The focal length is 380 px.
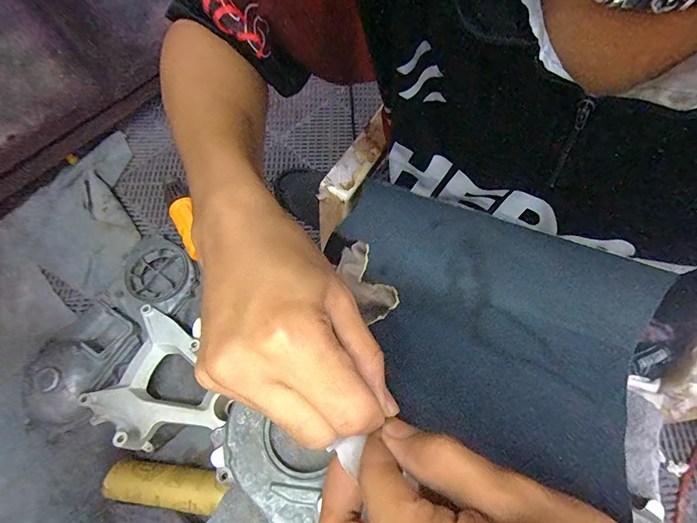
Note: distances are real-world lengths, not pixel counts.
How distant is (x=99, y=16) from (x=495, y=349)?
840 millimetres

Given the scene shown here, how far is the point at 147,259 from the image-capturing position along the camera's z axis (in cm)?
89.9

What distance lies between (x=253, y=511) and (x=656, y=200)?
37.4 cm

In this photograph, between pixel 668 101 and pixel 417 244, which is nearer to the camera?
pixel 668 101

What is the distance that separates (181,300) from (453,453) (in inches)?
32.26

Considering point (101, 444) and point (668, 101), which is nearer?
point (668, 101)

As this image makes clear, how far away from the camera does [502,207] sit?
0.981ft

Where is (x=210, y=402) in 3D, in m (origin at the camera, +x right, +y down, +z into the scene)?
(-0.259, 0.266, 0.720)

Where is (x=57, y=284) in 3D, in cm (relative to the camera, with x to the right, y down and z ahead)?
(-66.9, 5.4, 89.4)

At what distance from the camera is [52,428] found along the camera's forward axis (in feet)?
2.445

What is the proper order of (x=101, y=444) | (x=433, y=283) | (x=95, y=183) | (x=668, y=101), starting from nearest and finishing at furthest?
(x=668, y=101)
(x=433, y=283)
(x=101, y=444)
(x=95, y=183)

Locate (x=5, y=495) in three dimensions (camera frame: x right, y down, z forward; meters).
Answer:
(-0.657, 0.449, 0.739)

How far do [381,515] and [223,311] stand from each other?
97mm

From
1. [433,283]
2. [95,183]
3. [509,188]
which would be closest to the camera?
[509,188]

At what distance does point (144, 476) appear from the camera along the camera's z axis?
2.206 feet

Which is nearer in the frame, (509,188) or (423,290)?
(509,188)

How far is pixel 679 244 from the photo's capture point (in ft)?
0.742

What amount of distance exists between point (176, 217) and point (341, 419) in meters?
0.839

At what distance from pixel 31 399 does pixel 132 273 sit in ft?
0.978

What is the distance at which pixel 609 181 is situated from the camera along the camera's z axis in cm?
24.4

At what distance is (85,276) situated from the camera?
0.898 metres

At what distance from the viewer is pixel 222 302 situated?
16.3 centimetres

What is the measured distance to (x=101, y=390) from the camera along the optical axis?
2.421 feet
